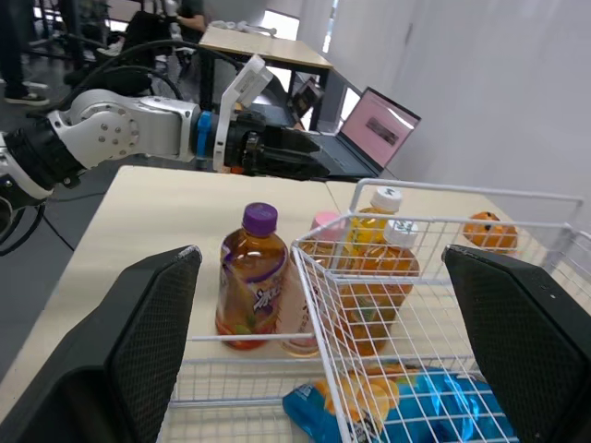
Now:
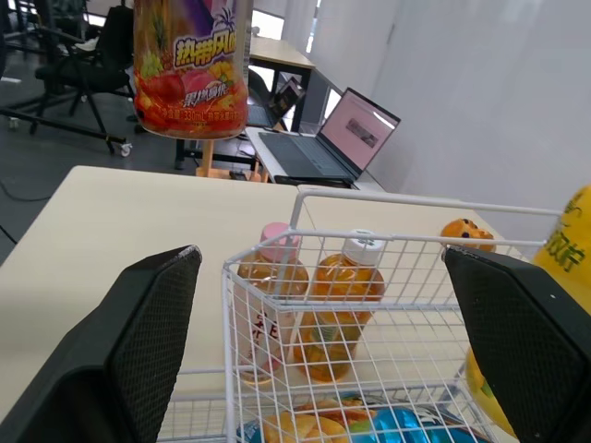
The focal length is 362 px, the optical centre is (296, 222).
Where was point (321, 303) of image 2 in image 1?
[371, 277]
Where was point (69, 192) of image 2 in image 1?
[119, 189]
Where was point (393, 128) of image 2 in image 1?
[414, 126]
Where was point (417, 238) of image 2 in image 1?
[455, 220]
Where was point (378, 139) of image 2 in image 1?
[398, 137]
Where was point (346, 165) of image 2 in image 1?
[367, 163]
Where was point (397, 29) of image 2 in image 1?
[415, 28]
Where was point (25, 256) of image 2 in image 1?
[89, 245]
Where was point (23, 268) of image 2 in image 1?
[89, 256]
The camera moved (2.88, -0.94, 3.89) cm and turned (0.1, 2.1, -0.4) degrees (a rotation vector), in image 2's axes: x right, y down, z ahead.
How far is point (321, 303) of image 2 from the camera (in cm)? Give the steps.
Same point in image 1: (371, 277)
Lens distortion: small
Corrected for the turn = (371, 277) rotated by (-0.1, -2.1, 0.4) degrees = (357, 278)
Parallax in x = 357 - 321 = 36 px
Pixels from centre = 357 - 296 = 61 px
Depth = (focal length * move right - pixels from centre * move ahead) / parallax = (362 * 2.88 - 61 * 3.89) / 36 = (1042.56 - 237.29) / 36 = 805.27 / 36 = 22.4 cm
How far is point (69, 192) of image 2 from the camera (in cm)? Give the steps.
Same point in image 1: (119, 189)
Lens distortion: small
Corrected for the turn = (119, 189) rotated by (-0.1, -2.1, 0.4) degrees = (103, 188)
Parallax in x = 103 - 69 = 34 px
Pixels from centre = 103 - 296 = -193 px
Depth = (focal length * move right - pixels from centre * move ahead) / parallax = (362 * 2.88 - (-193) * 3.89) / 34 = (1042.56 - (-750.77)) / 34 = 1793.33 / 34 = 52.7 cm
